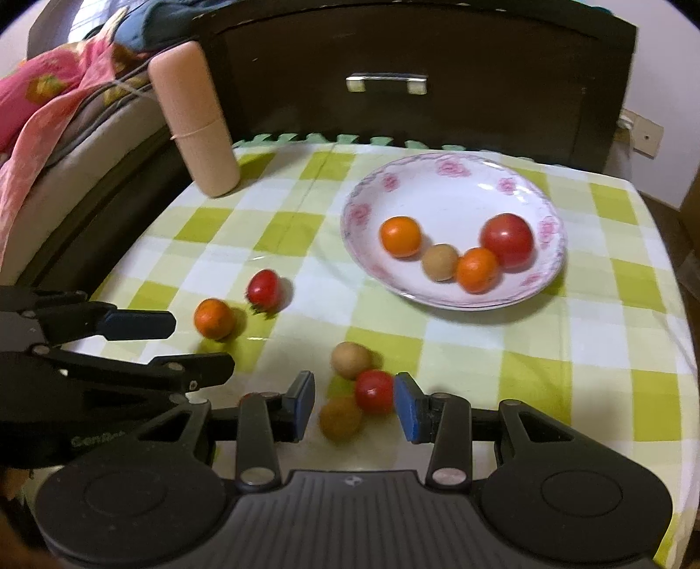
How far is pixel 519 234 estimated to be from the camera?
0.210m

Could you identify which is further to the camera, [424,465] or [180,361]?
[424,465]

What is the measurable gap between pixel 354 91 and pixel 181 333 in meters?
0.322

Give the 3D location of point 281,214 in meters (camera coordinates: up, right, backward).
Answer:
(0.093, -0.073, -0.323)

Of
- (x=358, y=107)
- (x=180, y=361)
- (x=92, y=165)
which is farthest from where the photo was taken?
(x=358, y=107)

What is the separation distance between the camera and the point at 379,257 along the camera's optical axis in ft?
0.834

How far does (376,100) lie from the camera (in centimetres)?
34.3

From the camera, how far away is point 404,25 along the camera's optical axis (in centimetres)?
25.2

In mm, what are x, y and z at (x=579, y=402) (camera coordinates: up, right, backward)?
(-67, 156, -177)

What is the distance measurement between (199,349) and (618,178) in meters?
0.494

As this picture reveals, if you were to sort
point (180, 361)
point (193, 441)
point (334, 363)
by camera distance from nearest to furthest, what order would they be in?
point (193, 441)
point (180, 361)
point (334, 363)

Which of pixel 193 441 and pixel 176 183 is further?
pixel 176 183

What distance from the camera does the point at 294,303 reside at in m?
0.258

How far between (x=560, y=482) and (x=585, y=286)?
0.790ft

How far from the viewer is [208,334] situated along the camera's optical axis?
9.09 inches

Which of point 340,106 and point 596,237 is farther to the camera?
point 340,106

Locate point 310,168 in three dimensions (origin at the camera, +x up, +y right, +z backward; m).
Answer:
(0.162, -0.050, -0.364)

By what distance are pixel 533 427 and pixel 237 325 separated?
22.8 centimetres

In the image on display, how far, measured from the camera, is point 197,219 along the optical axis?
340 mm

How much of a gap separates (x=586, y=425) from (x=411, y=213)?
9.04 inches

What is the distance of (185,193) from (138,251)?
0.349 ft

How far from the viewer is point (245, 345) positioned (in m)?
0.240

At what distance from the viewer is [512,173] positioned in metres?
0.266
